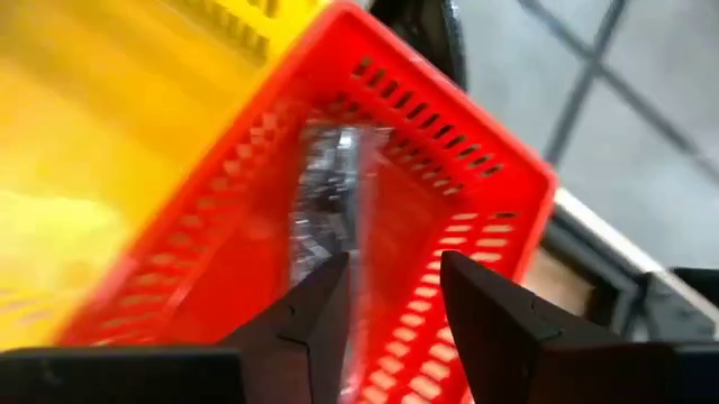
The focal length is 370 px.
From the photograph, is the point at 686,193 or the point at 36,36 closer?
the point at 36,36

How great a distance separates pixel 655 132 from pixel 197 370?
74.81 inches

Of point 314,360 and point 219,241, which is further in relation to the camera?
point 219,241

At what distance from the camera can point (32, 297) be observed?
0.417 ft

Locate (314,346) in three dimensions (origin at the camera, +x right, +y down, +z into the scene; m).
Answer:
(-0.009, 0.024, 0.060)

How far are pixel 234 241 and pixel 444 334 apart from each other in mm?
94

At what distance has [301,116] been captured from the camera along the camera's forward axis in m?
0.16

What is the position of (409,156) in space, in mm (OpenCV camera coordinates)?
(20, -21, 173)

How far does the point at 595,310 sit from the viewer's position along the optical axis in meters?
0.21

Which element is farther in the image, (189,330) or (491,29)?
(491,29)

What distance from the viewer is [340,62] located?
0.467 ft

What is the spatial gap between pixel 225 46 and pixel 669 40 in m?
2.13

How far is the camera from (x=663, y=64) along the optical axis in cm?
157.8

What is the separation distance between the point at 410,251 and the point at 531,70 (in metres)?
1.37

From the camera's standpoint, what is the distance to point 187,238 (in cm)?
11.8

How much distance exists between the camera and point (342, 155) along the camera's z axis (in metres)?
0.15

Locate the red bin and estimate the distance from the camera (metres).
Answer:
[472,168], 0.161 metres

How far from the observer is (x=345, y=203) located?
15.3 cm
